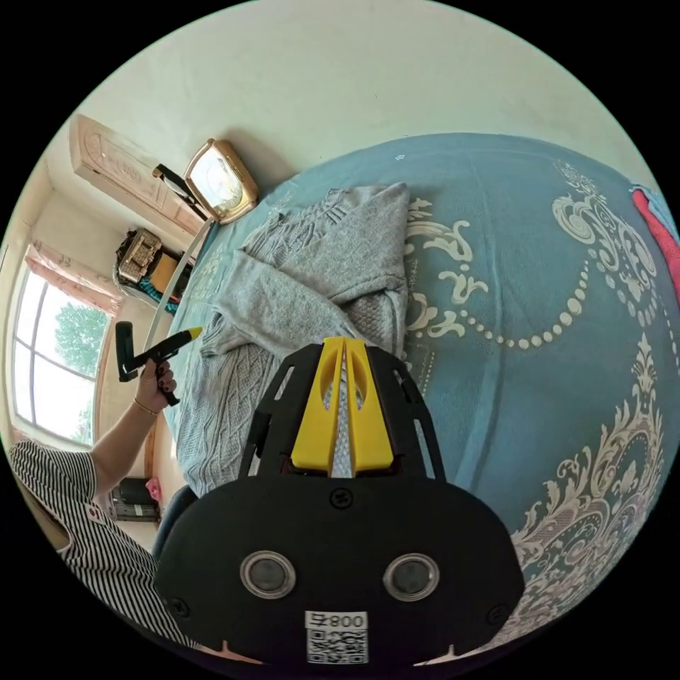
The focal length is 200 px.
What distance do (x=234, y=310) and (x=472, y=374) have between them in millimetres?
428

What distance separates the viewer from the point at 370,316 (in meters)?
0.229

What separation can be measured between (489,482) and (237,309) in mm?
479

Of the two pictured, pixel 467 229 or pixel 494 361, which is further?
pixel 467 229

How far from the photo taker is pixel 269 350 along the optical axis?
0.297 metres

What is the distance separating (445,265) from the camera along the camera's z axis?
0.700ft

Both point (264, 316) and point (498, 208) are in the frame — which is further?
point (264, 316)

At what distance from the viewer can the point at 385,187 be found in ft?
0.965

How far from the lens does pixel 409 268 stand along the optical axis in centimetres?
23.8

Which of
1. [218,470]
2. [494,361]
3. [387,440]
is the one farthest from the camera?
[218,470]

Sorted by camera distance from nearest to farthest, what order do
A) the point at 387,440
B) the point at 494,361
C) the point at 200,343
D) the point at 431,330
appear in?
the point at 387,440 → the point at 494,361 → the point at 431,330 → the point at 200,343

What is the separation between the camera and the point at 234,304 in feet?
1.302

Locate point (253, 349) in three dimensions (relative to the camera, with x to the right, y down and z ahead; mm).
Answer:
(-158, 10, 330)

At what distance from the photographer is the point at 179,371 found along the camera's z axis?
1.731ft

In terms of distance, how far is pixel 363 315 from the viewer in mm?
234

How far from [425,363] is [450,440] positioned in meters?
0.081

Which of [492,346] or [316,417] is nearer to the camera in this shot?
[316,417]

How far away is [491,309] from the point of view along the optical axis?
17.3cm

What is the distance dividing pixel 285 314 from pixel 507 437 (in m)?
0.321

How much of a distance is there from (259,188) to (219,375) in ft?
2.598

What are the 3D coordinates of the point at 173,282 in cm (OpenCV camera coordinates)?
(-82.0, -29.6, 72.0)

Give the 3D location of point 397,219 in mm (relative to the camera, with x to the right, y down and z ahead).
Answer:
(78, -176, 243)

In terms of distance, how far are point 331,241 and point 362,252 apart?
79 millimetres
